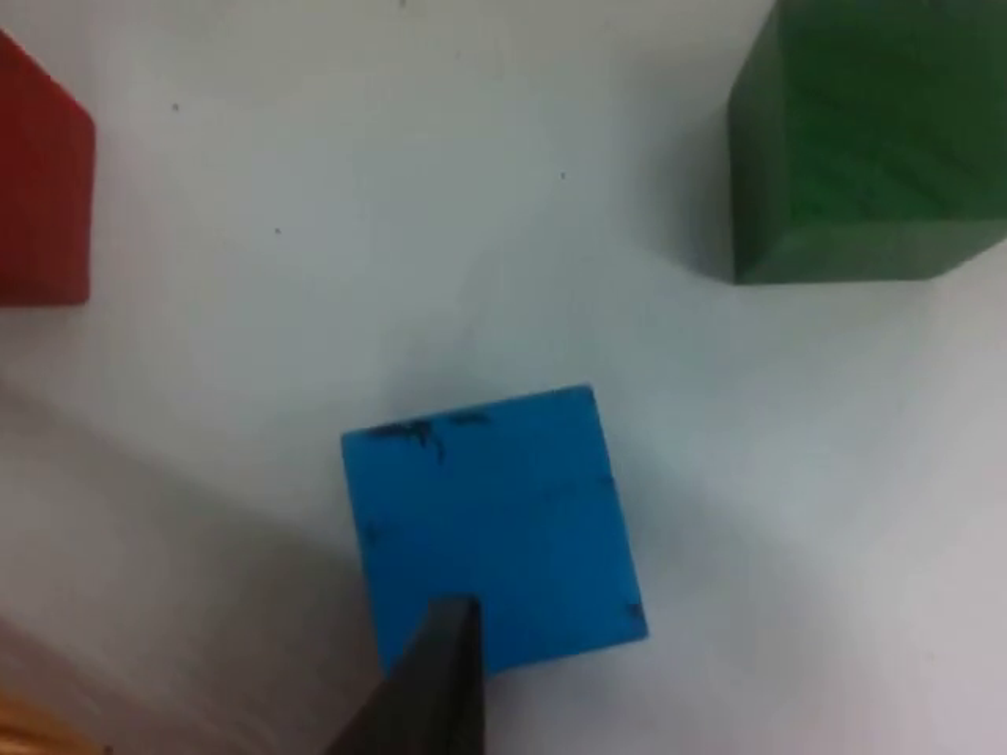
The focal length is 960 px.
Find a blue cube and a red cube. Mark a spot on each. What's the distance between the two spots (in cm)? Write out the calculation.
Blue cube: pixel (491, 527), depth ≈ 17.5 cm
Red cube: pixel (40, 180), depth ≈ 21.5 cm
Offset across the image ≈ 12.3 cm
Depth offset = 21.5 - 17.5 = 4.0 cm
Distance = sqrt(offset across the image^2 + depth offset^2) = sqrt(12.3^2 + 4.0^2) = 12.9 cm
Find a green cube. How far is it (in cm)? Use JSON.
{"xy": [858, 142], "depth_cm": 18.5}
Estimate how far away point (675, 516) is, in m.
0.224
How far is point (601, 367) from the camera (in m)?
0.229
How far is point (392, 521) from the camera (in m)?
0.176
